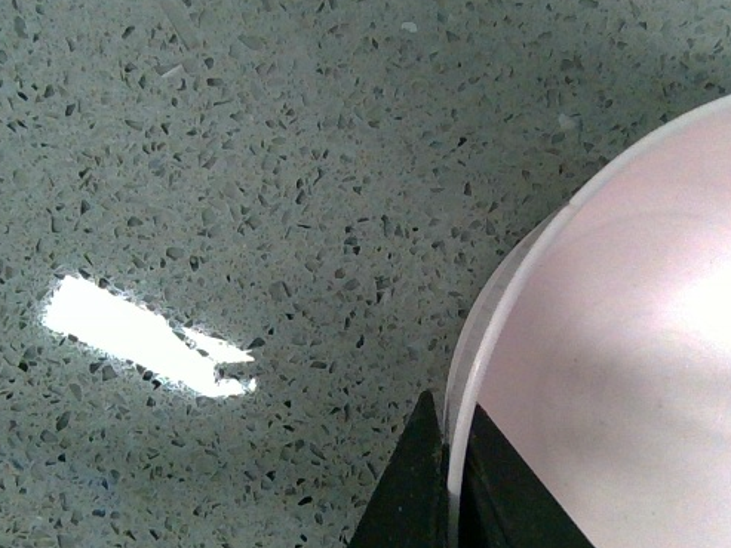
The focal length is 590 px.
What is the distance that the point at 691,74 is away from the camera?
0.127 metres

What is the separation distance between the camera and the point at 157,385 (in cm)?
12.2

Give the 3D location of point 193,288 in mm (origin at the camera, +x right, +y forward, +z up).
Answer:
(-35, 121, -3)

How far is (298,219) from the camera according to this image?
122 mm

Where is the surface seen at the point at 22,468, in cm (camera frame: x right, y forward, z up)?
(-7.0, 12.1, -4.0)

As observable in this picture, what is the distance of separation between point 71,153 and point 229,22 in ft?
0.133

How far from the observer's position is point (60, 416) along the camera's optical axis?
12.1cm

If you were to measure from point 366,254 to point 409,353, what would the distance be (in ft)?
0.075

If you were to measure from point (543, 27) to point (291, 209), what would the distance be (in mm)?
66

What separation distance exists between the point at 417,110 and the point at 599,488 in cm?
9.1

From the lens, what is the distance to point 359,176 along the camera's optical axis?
4.83 inches

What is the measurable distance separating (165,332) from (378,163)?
2.20 inches

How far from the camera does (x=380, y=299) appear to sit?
0.124 metres

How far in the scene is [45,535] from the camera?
0.399 feet

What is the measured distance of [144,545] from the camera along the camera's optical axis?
0.123m

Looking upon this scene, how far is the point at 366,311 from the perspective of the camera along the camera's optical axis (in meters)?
0.124

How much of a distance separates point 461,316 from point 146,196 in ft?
0.227

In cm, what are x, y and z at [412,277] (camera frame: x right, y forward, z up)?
(1.0, 12.4, -0.1)
